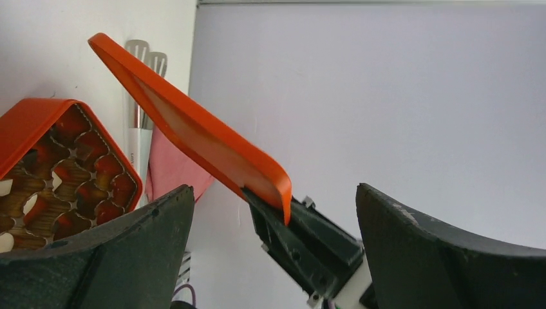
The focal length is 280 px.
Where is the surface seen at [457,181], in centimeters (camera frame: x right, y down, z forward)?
(45.7, 6.5, 70.1)

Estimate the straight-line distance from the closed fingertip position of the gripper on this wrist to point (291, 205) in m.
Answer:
0.122

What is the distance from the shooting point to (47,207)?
0.304 meters

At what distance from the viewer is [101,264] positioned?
71 mm

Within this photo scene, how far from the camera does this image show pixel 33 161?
288 mm

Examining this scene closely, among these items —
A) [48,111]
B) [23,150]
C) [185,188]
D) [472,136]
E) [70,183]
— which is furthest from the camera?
[472,136]

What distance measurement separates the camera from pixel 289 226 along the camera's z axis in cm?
27.3

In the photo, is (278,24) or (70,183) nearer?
(70,183)

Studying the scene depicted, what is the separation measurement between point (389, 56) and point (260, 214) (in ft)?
2.120

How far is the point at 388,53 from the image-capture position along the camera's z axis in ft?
2.434

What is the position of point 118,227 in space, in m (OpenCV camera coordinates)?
(-0.051, 0.023, 0.090)

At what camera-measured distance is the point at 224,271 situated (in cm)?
75.9

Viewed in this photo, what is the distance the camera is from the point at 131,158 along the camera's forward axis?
47.3 centimetres

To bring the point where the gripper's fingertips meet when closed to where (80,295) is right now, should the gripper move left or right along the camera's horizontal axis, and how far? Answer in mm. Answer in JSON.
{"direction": "left", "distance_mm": 43}

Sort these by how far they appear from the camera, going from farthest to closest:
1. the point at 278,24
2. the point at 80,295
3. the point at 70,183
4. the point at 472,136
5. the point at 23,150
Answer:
1. the point at 278,24
2. the point at 472,136
3. the point at 70,183
4. the point at 23,150
5. the point at 80,295

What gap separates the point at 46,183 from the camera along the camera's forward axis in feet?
0.922

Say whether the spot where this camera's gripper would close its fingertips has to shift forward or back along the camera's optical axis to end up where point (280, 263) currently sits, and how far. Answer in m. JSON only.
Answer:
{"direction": "forward", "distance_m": 0.147}

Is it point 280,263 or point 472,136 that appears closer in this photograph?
point 280,263

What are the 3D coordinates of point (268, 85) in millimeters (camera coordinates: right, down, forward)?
(-24, -194, 775)

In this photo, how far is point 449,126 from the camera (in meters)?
0.712

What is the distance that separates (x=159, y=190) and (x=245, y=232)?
0.299m

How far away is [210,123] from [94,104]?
1.111 feet

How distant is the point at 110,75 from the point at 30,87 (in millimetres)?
132

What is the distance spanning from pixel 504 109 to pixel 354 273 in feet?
2.341

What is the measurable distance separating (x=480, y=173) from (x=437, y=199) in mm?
123

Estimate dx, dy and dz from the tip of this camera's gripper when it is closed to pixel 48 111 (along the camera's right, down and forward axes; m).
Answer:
(-0.232, -0.064, 0.132)

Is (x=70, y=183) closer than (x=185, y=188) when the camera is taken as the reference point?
No
